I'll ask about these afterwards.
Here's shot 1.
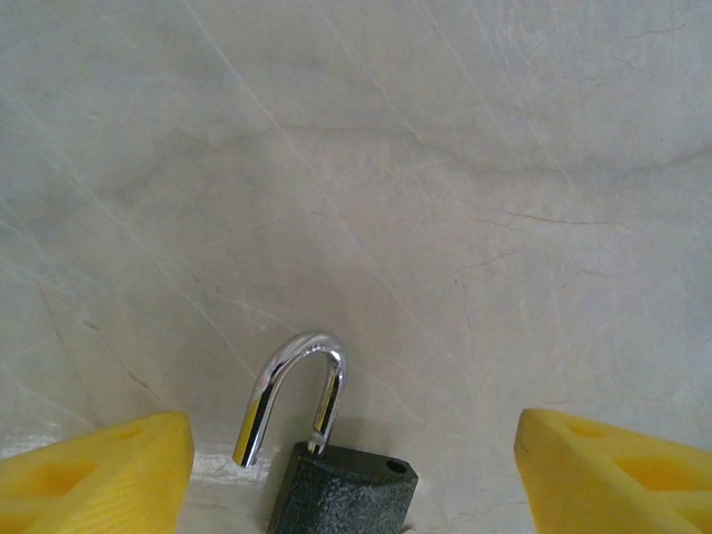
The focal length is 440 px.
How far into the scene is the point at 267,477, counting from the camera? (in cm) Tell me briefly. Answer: Approximately 10.8 centimetres.
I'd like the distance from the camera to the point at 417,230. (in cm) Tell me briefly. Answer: Somewhere near 11.0 centimetres.
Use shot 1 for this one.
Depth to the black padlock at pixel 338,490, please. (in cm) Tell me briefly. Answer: Roughly 10.0 centimetres.
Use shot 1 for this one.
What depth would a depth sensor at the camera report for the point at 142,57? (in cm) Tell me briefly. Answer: Maybe 8.5 centimetres.
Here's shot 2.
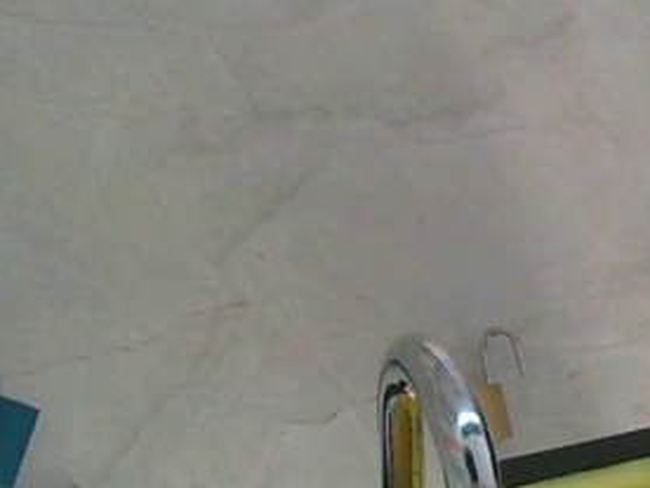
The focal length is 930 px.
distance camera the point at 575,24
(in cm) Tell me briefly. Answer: Its depth is about 52.9 centimetres.
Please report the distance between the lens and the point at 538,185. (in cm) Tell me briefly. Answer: It's about 46.4 centimetres away.
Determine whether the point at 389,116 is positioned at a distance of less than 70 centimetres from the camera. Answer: yes
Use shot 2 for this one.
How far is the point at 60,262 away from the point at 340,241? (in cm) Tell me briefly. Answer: The distance is about 11.3 centimetres.
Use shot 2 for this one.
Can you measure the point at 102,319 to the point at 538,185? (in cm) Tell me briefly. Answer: About 23.8 centimetres, straight-line.
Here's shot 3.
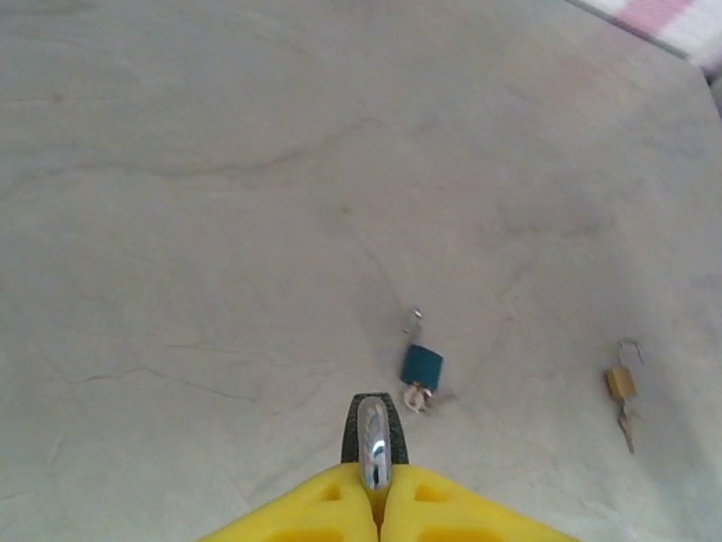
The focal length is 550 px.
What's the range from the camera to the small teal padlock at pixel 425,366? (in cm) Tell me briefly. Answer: Around 34.5 centimetres.
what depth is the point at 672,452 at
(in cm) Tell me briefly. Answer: Looks like 44.0 centimetres.
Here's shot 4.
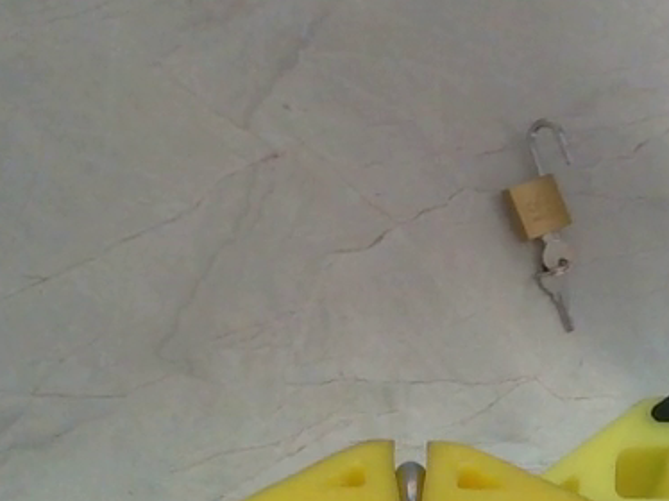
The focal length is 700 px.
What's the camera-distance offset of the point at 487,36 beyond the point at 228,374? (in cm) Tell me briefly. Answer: It's 4.3 centimetres deeper.
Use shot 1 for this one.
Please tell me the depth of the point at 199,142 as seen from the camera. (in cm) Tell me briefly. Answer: Roughly 9.1 centimetres.
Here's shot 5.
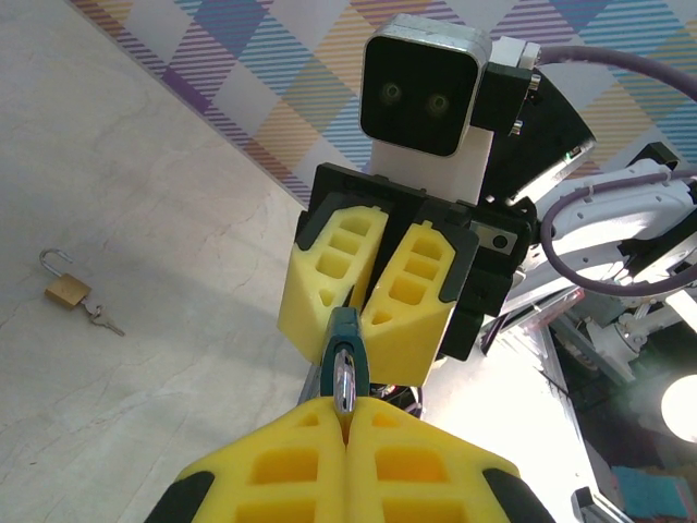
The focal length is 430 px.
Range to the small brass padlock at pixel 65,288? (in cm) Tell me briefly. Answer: Maybe 34.4 centimetres.
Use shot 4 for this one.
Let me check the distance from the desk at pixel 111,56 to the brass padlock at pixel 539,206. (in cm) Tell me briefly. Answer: That's roughly 18.4 centimetres.
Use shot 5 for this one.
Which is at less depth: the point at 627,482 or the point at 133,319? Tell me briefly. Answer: I'd say the point at 133,319.
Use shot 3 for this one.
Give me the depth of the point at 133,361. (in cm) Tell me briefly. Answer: 27.6 centimetres, roughly.
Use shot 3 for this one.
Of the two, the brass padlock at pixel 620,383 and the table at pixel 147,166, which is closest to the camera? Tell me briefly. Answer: Pretty sure it's the table.
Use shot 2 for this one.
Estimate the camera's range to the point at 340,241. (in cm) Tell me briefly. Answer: The depth is 38.2 centimetres.
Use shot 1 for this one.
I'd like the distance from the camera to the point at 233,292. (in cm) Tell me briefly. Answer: I'd estimate 9.8 centimetres.
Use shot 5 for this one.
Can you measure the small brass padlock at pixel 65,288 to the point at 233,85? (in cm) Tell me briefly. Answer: Somewhere around 47.6 centimetres.
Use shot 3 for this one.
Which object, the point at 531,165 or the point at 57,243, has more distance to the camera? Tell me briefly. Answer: The point at 531,165, I'd say.
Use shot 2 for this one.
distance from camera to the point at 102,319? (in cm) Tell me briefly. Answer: I'd say 31.8 centimetres.
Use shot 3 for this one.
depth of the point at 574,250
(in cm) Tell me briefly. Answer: It's roughly 48.2 centimetres from the lens.
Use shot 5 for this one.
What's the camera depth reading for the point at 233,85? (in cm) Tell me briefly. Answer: 70.0 centimetres from the camera.
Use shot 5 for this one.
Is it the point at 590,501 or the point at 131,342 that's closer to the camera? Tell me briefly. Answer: The point at 131,342 is nearer the lens.
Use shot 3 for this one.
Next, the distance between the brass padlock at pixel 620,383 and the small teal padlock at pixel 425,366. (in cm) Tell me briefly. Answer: ~19.0 centimetres
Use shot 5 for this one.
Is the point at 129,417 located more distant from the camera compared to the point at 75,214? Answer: no
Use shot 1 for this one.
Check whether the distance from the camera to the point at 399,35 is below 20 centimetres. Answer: yes
